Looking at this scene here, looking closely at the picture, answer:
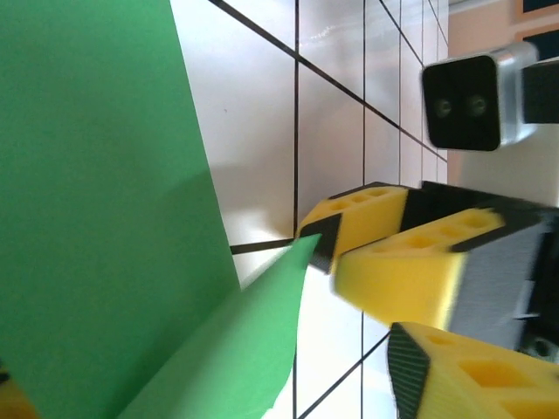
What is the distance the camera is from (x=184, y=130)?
12.4cm

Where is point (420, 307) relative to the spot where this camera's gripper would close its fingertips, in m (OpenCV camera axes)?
(0.044, -0.004, 0.016)

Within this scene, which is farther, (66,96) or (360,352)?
(360,352)

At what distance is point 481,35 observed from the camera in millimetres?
630

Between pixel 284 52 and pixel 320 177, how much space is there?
0.073m

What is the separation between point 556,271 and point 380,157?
7.30 inches

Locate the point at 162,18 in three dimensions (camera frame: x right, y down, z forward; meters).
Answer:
(-0.039, -0.065, 0.115)

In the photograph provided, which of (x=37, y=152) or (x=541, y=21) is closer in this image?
(x=37, y=152)

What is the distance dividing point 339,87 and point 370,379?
23.3 centimetres

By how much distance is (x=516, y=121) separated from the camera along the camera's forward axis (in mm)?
141

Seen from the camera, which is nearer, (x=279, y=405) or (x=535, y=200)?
(x=535, y=200)

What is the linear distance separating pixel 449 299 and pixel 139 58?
12.4 cm

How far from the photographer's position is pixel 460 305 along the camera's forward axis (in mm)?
110

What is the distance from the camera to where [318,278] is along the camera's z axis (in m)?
0.208

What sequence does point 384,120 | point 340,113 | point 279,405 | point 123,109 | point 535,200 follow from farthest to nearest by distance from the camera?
1. point 384,120
2. point 340,113
3. point 279,405
4. point 535,200
5. point 123,109

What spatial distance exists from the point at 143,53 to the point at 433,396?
12.2cm

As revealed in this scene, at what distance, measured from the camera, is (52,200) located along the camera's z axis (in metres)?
0.089

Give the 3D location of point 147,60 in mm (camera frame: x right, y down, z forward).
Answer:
(-42, -49, 111)

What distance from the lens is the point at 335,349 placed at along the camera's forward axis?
230mm

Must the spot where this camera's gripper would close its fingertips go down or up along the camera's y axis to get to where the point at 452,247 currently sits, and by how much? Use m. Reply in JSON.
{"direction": "up", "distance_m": 0.023}

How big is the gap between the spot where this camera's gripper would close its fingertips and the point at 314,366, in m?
0.127

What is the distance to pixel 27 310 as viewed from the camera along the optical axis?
0.084 meters

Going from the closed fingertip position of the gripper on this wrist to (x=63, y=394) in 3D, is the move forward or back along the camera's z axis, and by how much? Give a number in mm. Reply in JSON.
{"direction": "back", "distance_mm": 35}

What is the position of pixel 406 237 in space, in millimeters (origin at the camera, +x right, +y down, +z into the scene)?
(46, 9, 122)

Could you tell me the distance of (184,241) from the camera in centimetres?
12.5

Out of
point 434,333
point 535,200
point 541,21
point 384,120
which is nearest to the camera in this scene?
point 434,333
